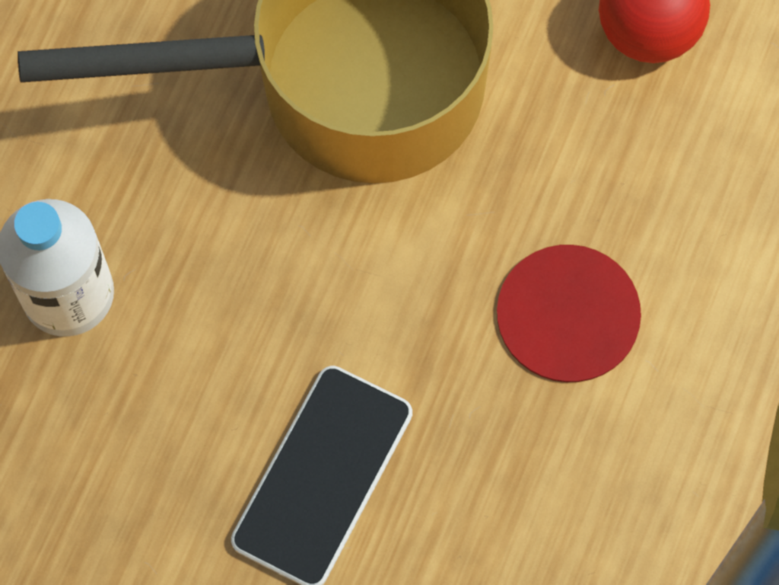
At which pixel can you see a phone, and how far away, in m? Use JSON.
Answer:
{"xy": [322, 477], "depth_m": 1.547}

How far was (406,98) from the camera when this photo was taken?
1646 mm

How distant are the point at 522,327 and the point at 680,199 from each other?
15.5 centimetres

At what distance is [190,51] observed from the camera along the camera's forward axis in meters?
1.550

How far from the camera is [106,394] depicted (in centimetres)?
157.7

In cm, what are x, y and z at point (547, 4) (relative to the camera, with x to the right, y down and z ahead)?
(12.0, -21.8, 167.5)

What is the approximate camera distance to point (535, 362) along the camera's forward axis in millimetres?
1578

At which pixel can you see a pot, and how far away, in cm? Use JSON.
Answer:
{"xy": [334, 77], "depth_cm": 165.2}

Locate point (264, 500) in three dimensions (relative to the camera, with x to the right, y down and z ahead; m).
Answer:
(-0.088, 0.146, 1.542)

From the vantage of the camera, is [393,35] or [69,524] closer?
[69,524]

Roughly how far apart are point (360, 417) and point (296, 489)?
0.069 metres

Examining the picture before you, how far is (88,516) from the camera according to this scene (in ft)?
5.077

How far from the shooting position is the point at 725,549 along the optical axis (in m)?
1.537

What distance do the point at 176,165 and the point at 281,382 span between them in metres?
0.185

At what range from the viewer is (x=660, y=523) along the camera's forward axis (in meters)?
1.543

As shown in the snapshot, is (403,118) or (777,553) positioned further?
(403,118)

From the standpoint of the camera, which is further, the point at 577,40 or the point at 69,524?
the point at 577,40

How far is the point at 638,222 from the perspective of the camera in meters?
1.617

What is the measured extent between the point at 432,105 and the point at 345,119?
6.6cm
